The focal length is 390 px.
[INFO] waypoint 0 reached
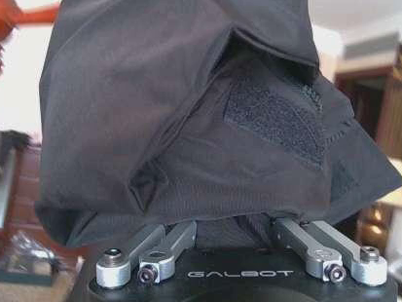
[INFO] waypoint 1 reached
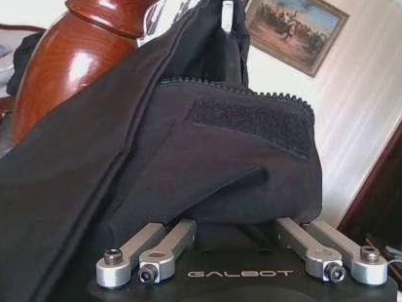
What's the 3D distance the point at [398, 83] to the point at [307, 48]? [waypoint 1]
It's about 3.1 feet.

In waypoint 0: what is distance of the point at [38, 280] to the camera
About 8.7 feet.

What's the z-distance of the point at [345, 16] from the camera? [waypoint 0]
About 11.1 feet.

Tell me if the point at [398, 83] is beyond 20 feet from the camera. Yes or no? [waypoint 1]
No

